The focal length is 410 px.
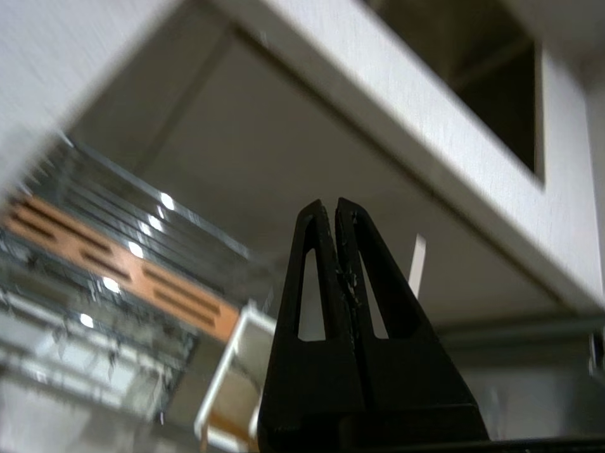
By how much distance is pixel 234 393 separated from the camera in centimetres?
53.9

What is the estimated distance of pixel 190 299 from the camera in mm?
535

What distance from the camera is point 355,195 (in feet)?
1.927

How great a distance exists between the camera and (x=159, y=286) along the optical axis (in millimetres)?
521

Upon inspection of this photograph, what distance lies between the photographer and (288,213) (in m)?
0.673

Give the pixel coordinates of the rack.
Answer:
(61, 304)
